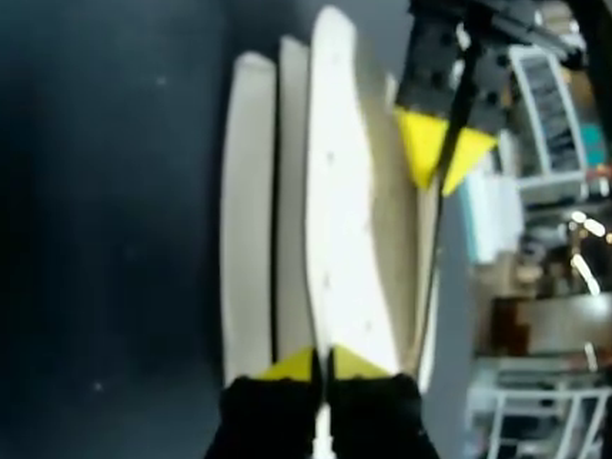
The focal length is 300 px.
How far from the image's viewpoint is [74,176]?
87mm

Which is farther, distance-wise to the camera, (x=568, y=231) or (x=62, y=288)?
(x=568, y=231)

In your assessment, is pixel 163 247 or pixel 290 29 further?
pixel 290 29

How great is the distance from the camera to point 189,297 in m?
0.12

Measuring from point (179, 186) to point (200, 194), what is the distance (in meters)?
0.01

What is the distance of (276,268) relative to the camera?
14.6cm

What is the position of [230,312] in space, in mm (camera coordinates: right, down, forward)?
(-35, 38, 133)

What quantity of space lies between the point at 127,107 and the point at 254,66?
76 mm

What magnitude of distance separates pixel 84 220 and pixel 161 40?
0.299 feet

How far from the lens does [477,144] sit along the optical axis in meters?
0.13

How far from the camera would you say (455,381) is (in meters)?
0.39

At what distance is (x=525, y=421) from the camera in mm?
2243

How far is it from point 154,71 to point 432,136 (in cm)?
13.3

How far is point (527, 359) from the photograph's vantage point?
2.29m

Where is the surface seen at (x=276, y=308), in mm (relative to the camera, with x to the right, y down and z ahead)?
(-15, 38, 142)

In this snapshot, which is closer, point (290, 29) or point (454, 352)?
point (290, 29)

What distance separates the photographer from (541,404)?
2.03 meters
